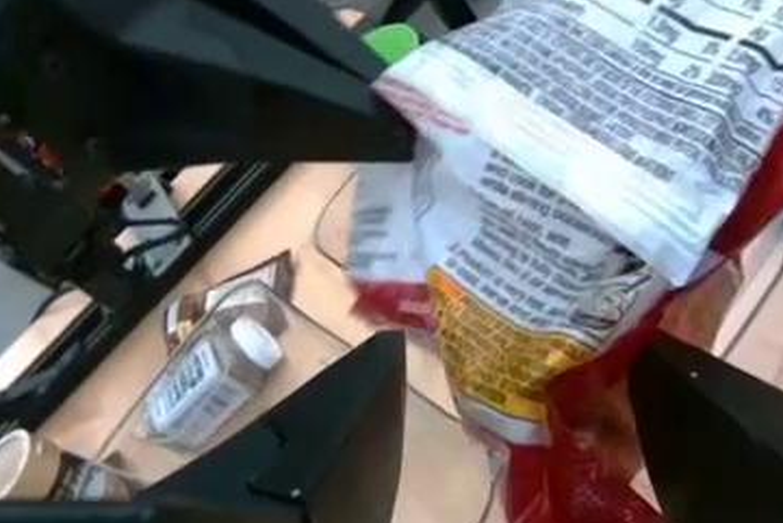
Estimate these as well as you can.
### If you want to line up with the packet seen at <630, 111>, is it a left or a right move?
right

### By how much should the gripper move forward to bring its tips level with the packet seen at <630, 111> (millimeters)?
9 millimeters

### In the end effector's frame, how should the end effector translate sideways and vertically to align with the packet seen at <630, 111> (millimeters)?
right: 17 millimeters; up: 37 millimeters

